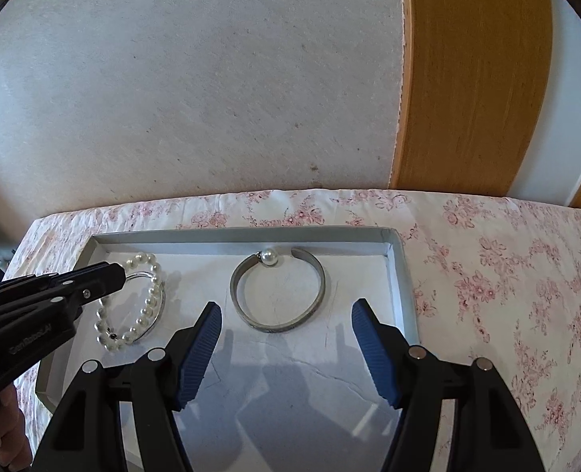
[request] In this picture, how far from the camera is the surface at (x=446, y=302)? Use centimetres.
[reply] 14.9
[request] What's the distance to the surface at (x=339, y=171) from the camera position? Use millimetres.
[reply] 250
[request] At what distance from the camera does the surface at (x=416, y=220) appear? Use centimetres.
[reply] 19.7
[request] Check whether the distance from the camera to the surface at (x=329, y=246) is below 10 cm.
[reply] no
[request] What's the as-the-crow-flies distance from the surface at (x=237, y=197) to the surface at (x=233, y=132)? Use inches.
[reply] 2.6
